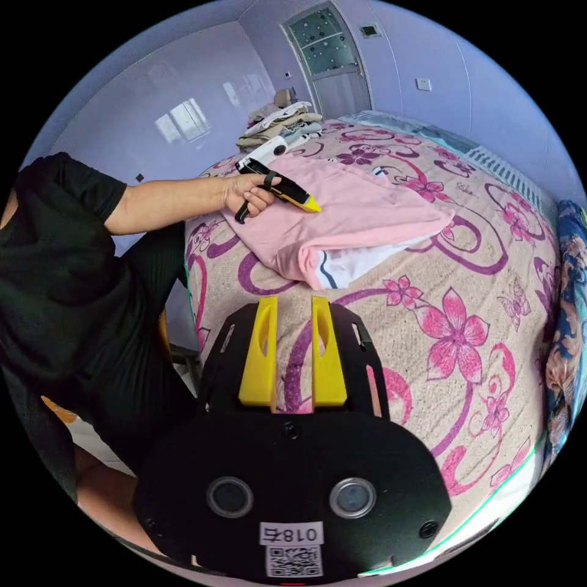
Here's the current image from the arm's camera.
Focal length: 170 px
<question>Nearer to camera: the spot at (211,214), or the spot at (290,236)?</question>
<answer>the spot at (290,236)</answer>
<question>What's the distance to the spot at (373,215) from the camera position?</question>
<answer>around 260 mm</answer>
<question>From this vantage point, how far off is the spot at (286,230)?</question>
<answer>around 304 mm</answer>
